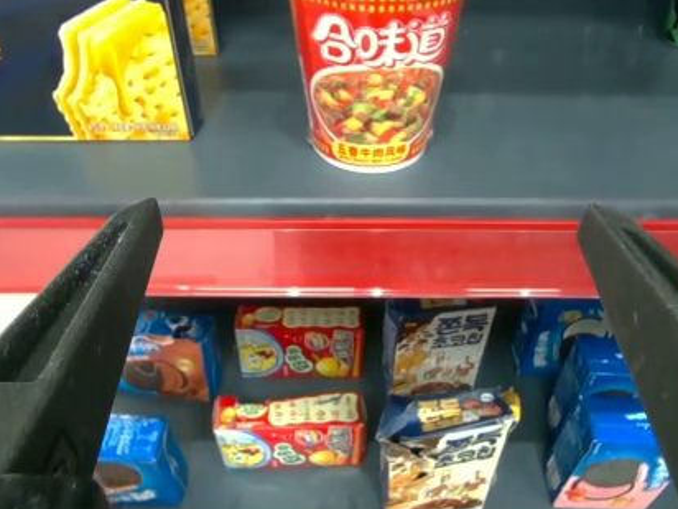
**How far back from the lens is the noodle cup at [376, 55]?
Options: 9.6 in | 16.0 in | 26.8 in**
9.6 in

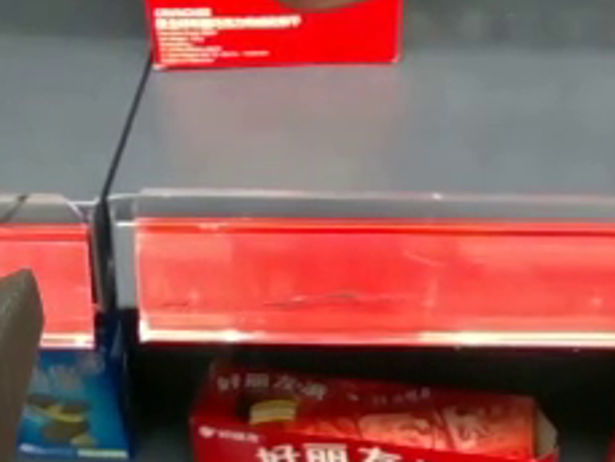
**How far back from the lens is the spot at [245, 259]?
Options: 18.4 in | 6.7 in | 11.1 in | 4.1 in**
11.1 in

